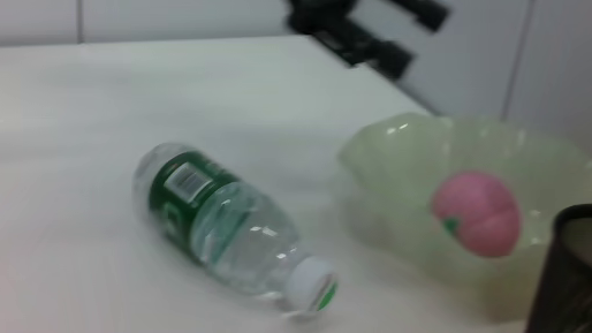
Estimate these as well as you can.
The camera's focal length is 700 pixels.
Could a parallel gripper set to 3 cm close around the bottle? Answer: no
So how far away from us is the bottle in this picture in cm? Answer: 45.2 cm from the camera.
